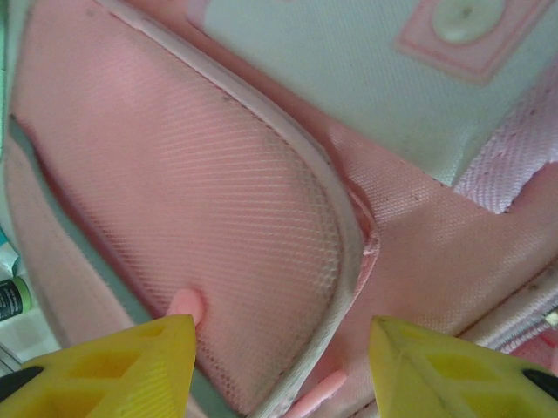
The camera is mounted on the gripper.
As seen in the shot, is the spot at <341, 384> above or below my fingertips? In the shot, the spot at <341, 384> is below the fingertips.
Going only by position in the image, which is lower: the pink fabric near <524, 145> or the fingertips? The fingertips are lower in the image.
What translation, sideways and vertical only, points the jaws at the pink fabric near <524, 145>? The offset is 0.052 m to the right and 0.052 m up.
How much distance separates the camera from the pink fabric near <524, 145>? 0.073 m.
